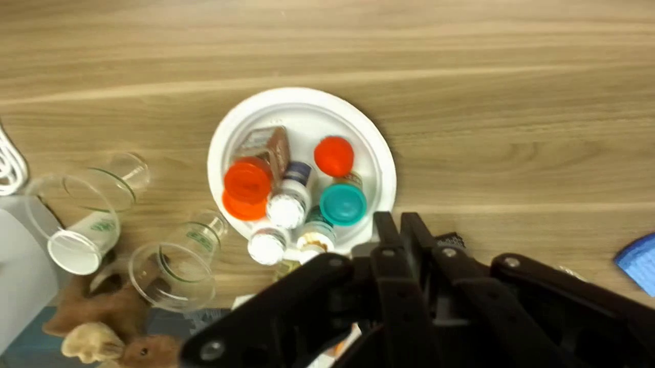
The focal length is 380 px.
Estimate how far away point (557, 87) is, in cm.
37.9
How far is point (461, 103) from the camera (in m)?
0.40
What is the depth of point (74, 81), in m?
0.43
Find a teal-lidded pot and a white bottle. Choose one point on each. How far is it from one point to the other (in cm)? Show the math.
Teal-lidded pot: at (342, 197), depth ≈ 40.0 cm
White bottle: at (269, 240), depth ≈ 40.1 cm
Difference across the image ≈ 9.1 cm
Depth difference = 40.1 − 40.0 = 0.1 cm
Total distance = √(difference across the image² + depth difference²) = √(9.1² + 0.1²) = 9.1 cm
